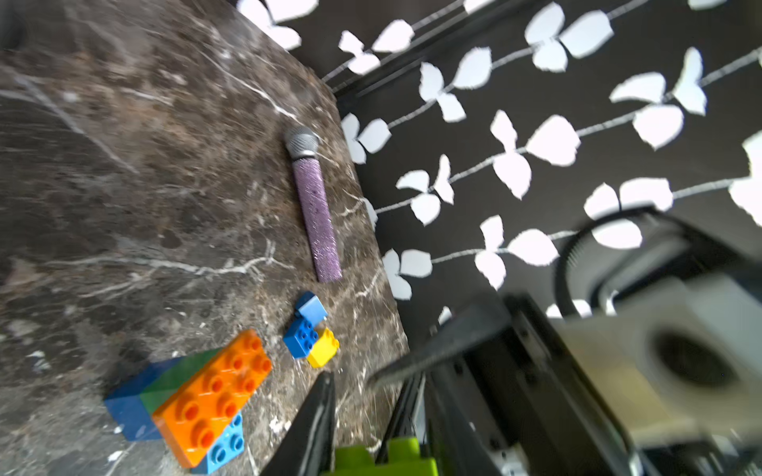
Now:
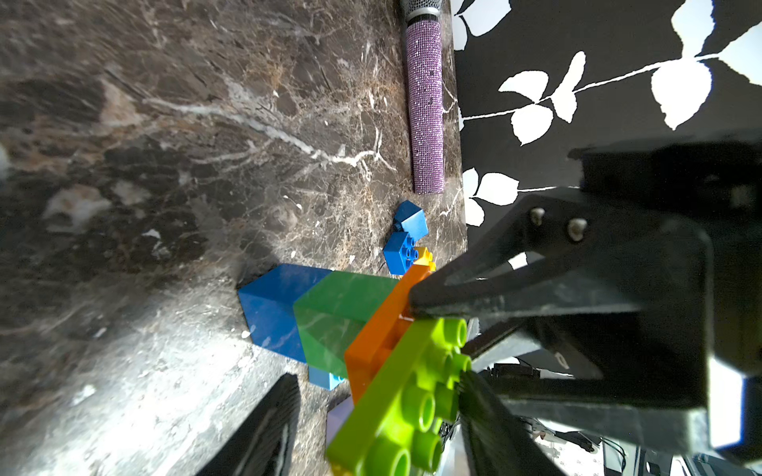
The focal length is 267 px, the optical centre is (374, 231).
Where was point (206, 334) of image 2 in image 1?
[76, 433]
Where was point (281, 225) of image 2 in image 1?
[162, 331]
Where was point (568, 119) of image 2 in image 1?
[451, 202]
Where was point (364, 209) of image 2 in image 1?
[257, 305]
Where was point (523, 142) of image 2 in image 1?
[424, 223]
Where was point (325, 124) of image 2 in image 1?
[210, 247]
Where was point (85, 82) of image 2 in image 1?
[0, 262]
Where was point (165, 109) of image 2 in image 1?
[60, 266]
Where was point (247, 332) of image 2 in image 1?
[119, 428]
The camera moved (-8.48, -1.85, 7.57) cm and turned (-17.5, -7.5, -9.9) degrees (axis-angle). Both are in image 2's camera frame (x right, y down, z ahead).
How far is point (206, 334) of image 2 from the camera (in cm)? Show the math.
Same point in image 1: (76, 433)
Lens distortion: small, but non-square pixels can throw off triangulation
Estimated depth ≈ 12.5 cm
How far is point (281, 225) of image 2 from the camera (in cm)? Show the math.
Same point in image 1: (162, 331)
Lens distortion: small
With the camera's turn undone = (162, 331) rotated by (17.5, 7.5, 9.9) degrees = (216, 211)
Parallax in x = 216 − 281 = -65 px
Pixels from centre = 216 − 374 = -158 px
Depth = (focal length × move right − pixels from centre × move ahead) / parallax = (267 × (-8.48) − (-158) × 7.57) / (-65) = (-2264.16 − (-1196.06)) / (-65) = -1068.1 / (-65) = 16.4 cm
